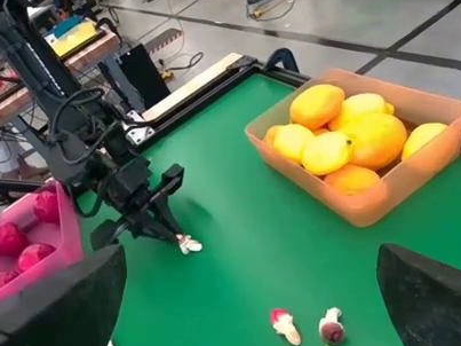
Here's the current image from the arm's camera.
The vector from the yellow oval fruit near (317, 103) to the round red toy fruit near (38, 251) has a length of 50.6 cm.
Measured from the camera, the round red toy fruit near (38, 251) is 62.9 cm away.
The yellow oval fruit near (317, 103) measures 7.7 cm across.
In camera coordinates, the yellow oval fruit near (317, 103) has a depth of 52.0 cm.
